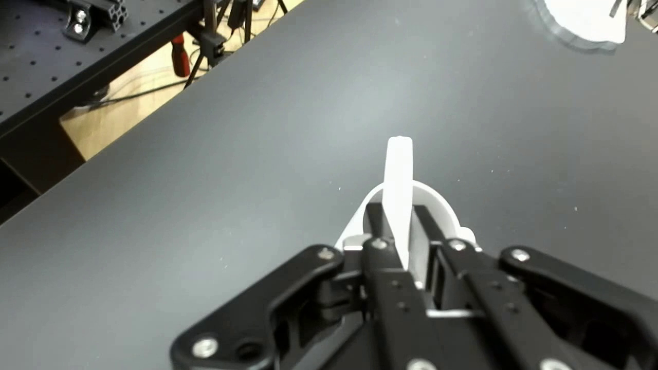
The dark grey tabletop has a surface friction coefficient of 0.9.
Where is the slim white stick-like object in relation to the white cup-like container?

Inside it, poking out above the rim

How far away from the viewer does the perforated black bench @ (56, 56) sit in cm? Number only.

40.8

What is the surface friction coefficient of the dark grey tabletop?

The tabletop's surface friction coefficient is 0.9.

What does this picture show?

A black robotic gripper reaches over a white cup-like container holding a slim white object on a dark grey tabletop, with a perforated black surface and a strip of wooden floor in the top left.

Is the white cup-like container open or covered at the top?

Open

